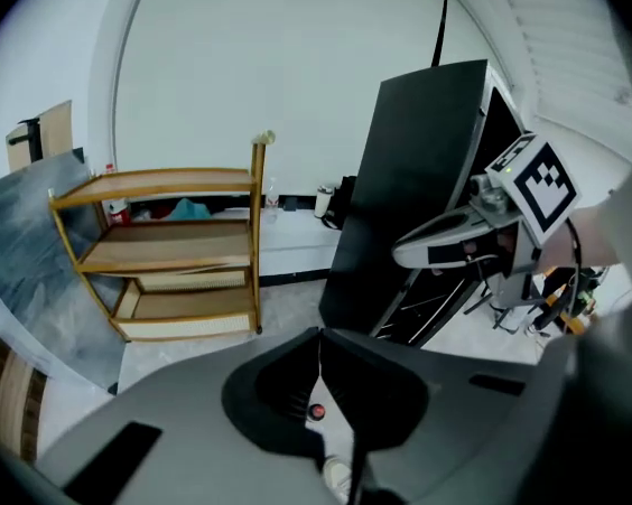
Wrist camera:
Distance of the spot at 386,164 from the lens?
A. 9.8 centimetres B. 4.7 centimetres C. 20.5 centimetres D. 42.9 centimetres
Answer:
D
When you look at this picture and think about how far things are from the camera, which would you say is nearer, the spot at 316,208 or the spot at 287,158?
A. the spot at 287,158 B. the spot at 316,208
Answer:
A
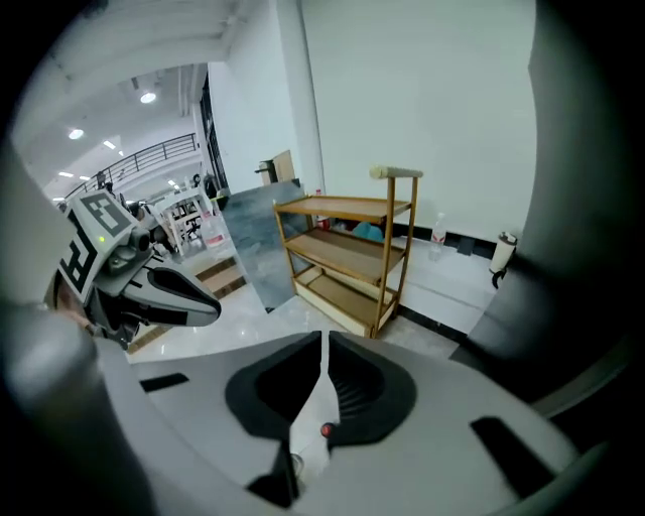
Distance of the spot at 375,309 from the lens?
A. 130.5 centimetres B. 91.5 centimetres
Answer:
B
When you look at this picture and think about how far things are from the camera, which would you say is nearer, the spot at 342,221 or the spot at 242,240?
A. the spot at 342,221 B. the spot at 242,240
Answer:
B
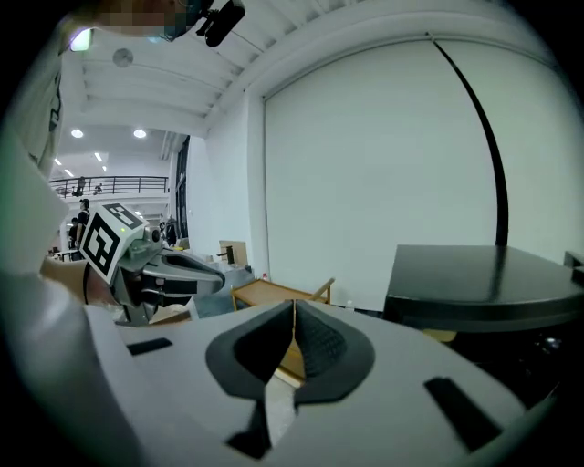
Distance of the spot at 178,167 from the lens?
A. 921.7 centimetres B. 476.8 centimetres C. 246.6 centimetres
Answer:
B
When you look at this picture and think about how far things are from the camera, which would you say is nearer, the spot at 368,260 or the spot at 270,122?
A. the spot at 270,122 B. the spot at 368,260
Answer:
B
